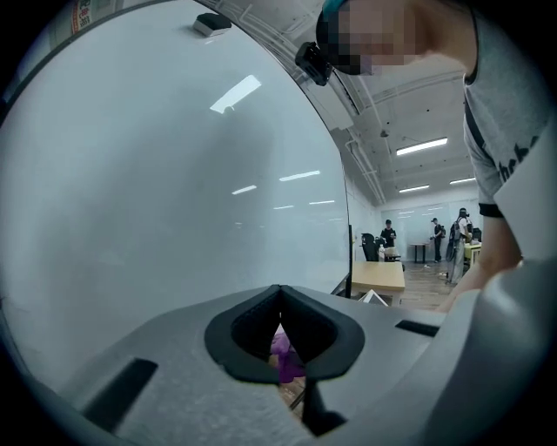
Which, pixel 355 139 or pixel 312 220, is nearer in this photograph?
pixel 312 220

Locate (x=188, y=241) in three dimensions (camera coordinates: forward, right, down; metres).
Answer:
(0.124, -0.092, 0.023)

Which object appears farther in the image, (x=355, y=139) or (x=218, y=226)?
(x=355, y=139)

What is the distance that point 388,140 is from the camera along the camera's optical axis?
2118mm

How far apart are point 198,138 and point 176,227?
0.112 meters

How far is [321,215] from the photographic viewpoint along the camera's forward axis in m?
0.429

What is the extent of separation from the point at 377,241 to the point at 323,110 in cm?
235.4

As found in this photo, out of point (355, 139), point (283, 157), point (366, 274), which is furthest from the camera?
point (355, 139)

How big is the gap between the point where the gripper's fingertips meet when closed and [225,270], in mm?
84

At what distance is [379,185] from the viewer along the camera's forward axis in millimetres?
3476

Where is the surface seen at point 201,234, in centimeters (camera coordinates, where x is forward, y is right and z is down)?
(13.6, -8.3, 1.6)

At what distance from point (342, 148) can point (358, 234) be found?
7.012 ft

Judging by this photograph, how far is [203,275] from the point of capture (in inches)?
5.19

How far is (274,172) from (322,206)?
261 mm

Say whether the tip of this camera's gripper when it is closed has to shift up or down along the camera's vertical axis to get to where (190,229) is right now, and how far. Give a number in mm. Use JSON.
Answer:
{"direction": "up", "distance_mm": 44}

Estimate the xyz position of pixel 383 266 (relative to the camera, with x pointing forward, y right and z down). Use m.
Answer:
(1.160, 1.180, 0.500)

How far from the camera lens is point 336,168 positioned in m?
0.696

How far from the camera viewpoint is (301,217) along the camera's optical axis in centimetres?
31.8

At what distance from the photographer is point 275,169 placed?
252 millimetres

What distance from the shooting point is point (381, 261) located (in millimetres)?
1368

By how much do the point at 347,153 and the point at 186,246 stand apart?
147.26 inches

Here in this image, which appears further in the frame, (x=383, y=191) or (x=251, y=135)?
(x=383, y=191)

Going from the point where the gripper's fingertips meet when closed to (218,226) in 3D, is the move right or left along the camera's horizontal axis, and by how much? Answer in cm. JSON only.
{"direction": "left", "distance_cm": 7.8}

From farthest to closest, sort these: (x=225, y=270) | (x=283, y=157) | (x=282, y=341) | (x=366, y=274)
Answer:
(x=366, y=274) → (x=283, y=157) → (x=282, y=341) → (x=225, y=270)

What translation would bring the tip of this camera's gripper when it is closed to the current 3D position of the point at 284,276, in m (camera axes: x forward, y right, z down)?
(0.135, 0.009, 0.056)

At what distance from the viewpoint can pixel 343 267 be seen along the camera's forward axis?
63.4 centimetres

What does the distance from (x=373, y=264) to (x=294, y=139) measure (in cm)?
165.3
